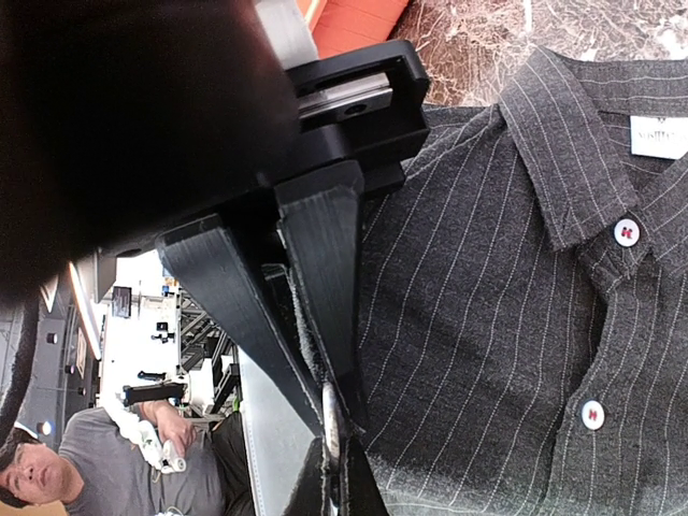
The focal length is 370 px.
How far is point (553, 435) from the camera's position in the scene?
4.55 inches

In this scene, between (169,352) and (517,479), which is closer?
(517,479)

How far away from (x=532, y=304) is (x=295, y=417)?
0.445 metres

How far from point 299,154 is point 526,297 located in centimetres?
11.3

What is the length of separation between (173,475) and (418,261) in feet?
3.343

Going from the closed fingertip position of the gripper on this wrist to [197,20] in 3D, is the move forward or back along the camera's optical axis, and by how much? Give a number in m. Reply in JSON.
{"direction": "back", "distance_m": 0.055}

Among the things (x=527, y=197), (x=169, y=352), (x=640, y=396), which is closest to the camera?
(x=640, y=396)

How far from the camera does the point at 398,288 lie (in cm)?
14.4

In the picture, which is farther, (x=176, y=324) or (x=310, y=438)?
(x=176, y=324)

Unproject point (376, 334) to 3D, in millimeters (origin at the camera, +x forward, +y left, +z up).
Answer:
(139, -16, -29)

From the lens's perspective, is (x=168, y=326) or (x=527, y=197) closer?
(x=527, y=197)

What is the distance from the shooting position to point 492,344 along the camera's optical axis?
137 mm

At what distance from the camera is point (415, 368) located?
0.134 metres

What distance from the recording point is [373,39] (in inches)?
13.88

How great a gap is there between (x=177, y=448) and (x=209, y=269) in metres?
0.953

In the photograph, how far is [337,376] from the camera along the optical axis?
0.093 m

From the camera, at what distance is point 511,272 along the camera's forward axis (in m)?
0.142

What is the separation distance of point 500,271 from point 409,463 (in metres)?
0.084

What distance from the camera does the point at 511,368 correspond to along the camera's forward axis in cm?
13.3

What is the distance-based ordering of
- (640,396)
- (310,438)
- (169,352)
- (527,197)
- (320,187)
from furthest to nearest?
(169,352)
(310,438)
(527,197)
(640,396)
(320,187)

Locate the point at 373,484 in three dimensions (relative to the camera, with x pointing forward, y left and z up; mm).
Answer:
(67, -8, -47)

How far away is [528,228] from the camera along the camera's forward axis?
0.147m

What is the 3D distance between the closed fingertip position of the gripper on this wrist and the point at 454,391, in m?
0.059

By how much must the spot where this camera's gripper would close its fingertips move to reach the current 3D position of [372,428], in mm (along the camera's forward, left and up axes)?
(30, -13, -10)

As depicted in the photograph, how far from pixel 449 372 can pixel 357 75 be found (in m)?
0.110

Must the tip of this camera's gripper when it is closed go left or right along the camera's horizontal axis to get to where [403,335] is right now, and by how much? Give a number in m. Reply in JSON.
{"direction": "right", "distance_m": 0.026}

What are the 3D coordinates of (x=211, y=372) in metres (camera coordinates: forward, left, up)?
(1.052, 0.377, -0.349)
